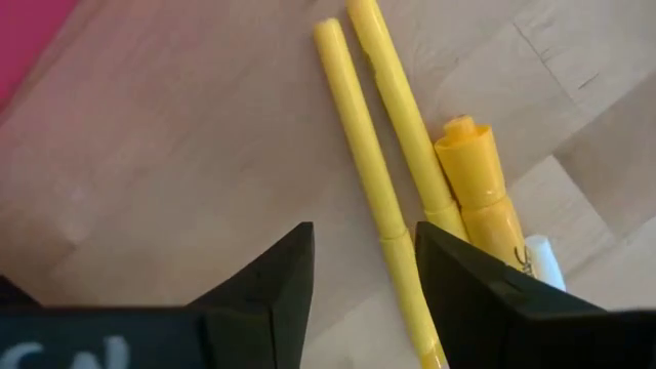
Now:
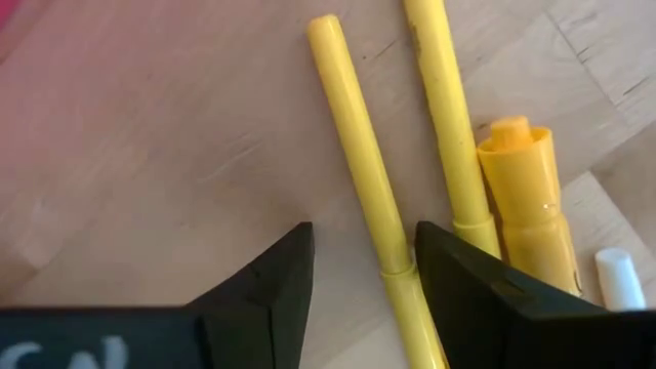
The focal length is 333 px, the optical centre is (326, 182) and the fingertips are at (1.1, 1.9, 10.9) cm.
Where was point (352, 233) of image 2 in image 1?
[351, 208]
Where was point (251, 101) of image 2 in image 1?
[264, 97]
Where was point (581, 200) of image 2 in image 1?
[546, 180]
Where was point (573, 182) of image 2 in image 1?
[538, 165]
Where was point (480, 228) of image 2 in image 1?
[445, 212]
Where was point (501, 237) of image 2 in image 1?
[463, 220]
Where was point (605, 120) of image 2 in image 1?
[563, 111]
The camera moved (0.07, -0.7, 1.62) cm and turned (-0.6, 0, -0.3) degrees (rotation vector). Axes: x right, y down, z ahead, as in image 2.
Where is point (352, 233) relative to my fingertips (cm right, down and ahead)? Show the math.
In image 1: (351, 208)
Lens distortion: small
Without the rotation = (351, 208) rotated by (0.6, 0, 0.3) degrees = (351, 205)
Shift in y = 205 - 233 = -28 px
Pixels from centre = 205 - 182 = 23 px
Depth = (focal length · move down - pixels from centre · move ahead) / shift = (333 · (-0.7) - 23 · 1.62) / (-28) = (-233.1 - 37.26) / (-28) = -270.36 / (-28) = 9.7 cm
Right of the camera = (x - centre x) · depth / focal length = (352 - 326) · 9.7 / 333 = 0.8 cm
Down from the camera = (y - centre y) · depth / focal length = (233 - 182) · 9.7 / 333 = 1.5 cm
From the fingertips = (right, down, depth) - fingertips = (0.8, 1.5, 9.7) - (1.1, 1.9, 10.9) = (-0.3, -0.4, -1.2) cm
If I closed now, would that point be between the fingertips? yes
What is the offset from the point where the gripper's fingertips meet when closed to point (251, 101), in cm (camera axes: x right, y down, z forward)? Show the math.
In image 1: (264, 97)
Lens distortion: small
Without the rotation = (264, 97) rotated by (0.6, 0, 0.3) degrees = (264, 93)
Shift in x = 264 - 251 = 13 px
Pixels from centre = 264 - 326 = -62 px
Depth = (focal length · move right - pixels from centre · move ahead) / shift = (333 · 0.07 - (-62) · 1.62) / 13 = (23.31 - (-100.44)) / 13 = 123.75 / 13 = 9.5 cm
Right of the camera = (x - centre x) · depth / focal length = (251 - 326) · 9.5 / 333 = -2.1 cm
Down from the camera = (y - centre y) · depth / focal length = (101 - 182) · 9.5 / 333 = -2.3 cm
From the fingertips = (right, down, depth) - fingertips = (-2.1, -2.3, 9.5) - (1.1, 1.9, 10.9) = (-3.2, -4.2, -1.4) cm
If I closed now, would that point be between the fingertips? no
